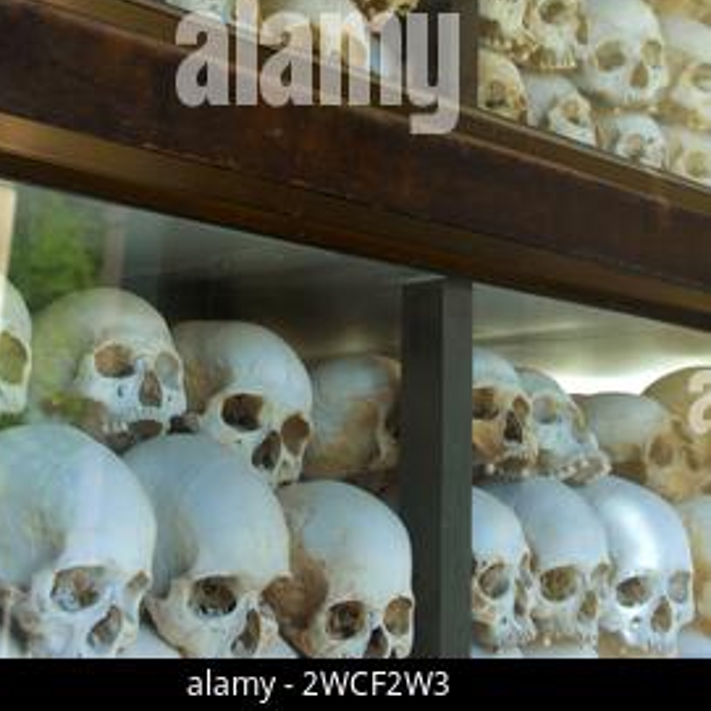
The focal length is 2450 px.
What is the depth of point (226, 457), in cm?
195.9
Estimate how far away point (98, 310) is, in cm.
192.1
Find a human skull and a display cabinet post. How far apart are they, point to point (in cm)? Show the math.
Human skull: pixel (64, 541), depth ≈ 181.7 cm
Display cabinet post: pixel (439, 460), depth ≈ 201.1 cm
Gap in the image plane ≈ 29.0 cm
Depth gap = 201.1 − 181.7 = 19.4 cm
Straight-line distance = √(gap in the image plane² + depth gap²) = √(29.0² + 19.4²) = 34.9 cm
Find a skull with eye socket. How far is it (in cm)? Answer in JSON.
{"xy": [345, 575], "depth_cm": 195.9}
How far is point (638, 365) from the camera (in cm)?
236.6
